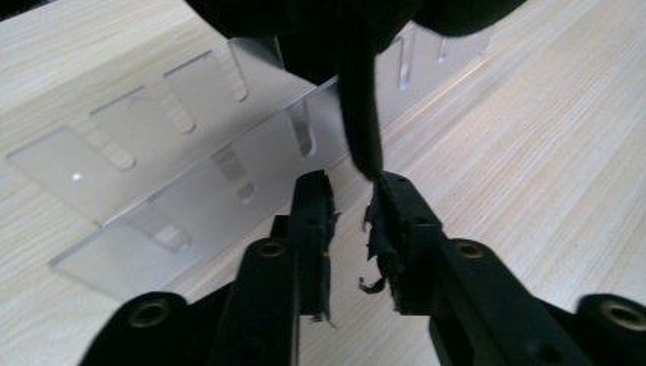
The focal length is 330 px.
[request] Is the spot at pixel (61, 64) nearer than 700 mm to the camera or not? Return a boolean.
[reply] True
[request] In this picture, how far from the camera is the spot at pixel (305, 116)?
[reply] ~154 mm
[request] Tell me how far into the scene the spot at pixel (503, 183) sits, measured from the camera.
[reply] ~199 mm
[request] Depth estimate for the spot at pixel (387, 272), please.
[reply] ~87 mm
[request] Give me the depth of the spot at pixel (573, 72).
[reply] ~248 mm
